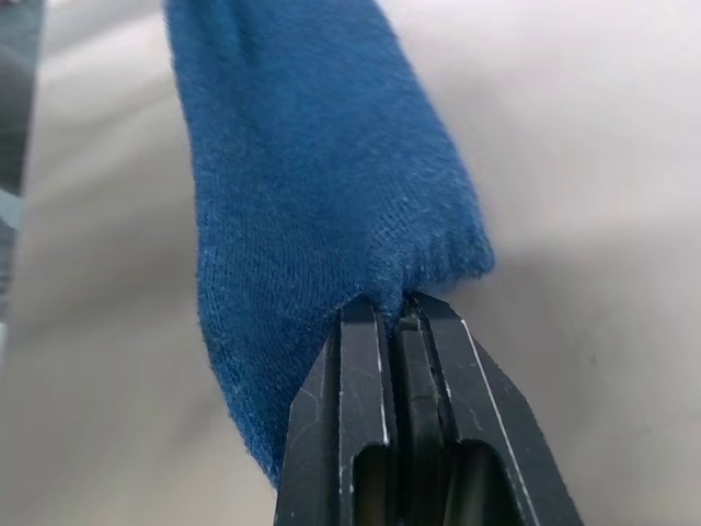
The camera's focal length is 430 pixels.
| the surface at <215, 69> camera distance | 0.147 metres |
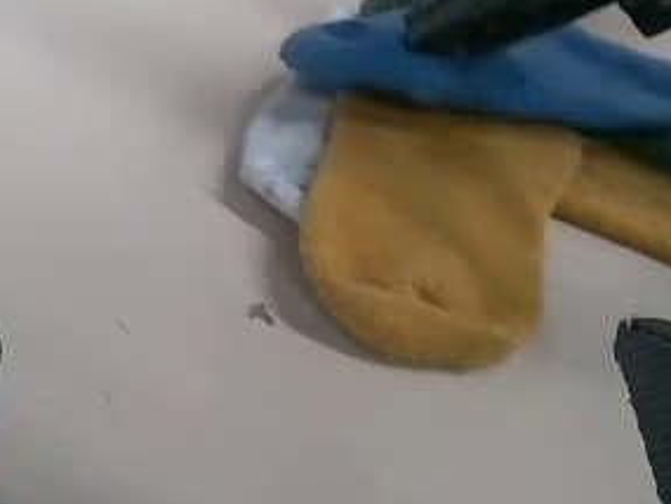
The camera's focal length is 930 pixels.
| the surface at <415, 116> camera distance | 0.310 metres |
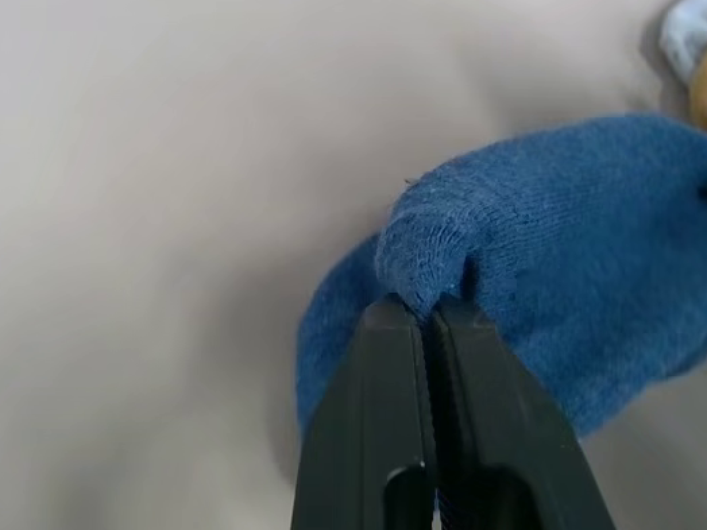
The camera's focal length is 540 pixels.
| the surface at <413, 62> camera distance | 0.223 metres |
